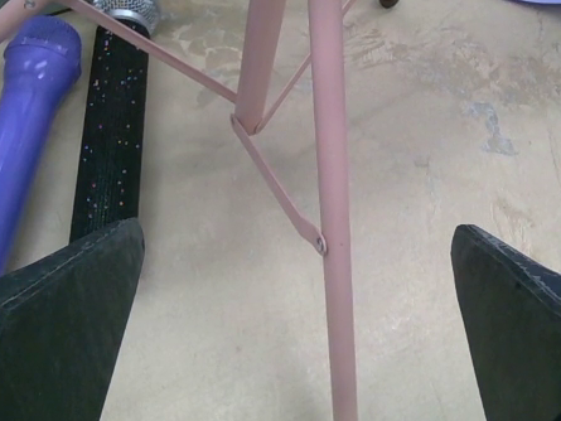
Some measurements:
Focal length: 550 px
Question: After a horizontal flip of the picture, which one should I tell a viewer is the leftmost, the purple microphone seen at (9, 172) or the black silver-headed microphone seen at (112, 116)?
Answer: the black silver-headed microphone

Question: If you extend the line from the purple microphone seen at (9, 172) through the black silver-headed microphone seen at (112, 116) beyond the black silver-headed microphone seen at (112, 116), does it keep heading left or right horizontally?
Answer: right

